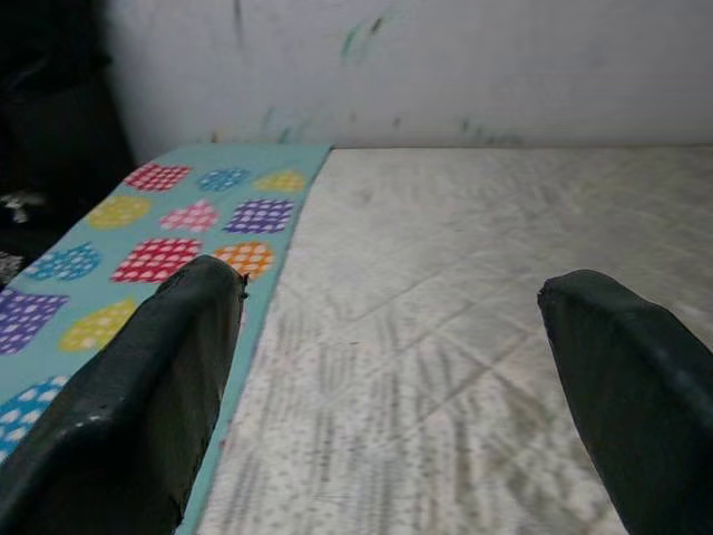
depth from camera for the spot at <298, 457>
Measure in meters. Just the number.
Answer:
0.504
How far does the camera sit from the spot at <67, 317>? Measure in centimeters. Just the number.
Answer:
72.4
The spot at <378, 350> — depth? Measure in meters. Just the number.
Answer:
0.628
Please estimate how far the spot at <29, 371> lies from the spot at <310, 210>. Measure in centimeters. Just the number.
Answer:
55.2
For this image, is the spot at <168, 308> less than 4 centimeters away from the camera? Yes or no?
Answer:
no
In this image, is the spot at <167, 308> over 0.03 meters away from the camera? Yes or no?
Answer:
yes
